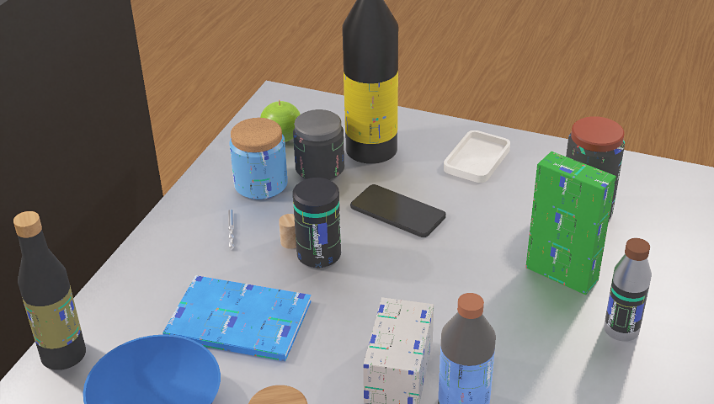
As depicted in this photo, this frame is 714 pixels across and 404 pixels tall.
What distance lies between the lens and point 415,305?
132.8 centimetres

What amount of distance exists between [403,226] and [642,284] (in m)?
0.391

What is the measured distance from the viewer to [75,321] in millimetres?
1324

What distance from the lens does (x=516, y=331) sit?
54.60 inches

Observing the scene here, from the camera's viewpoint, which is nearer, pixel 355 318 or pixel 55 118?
pixel 355 318

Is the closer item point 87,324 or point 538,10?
point 87,324

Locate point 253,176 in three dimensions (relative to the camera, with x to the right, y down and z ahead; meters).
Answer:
(-0.162, -0.040, 1.594)

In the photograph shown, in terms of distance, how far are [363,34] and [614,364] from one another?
61.4 centimetres

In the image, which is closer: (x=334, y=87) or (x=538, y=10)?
(x=334, y=87)

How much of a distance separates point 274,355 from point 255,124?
418 mm

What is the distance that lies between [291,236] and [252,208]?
4.85 inches

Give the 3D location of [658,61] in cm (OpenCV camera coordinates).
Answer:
(95.0, -44.1, 321.5)

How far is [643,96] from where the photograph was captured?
305.6 cm

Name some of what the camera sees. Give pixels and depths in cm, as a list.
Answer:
- cylinder [287, 231]: 151.1 cm
- bottle [47, 298]: 126.9 cm

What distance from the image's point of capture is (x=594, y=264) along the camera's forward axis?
141.7cm

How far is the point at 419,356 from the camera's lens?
1.256 metres

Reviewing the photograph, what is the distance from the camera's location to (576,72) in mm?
3171

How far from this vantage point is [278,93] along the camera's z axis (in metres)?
1.884
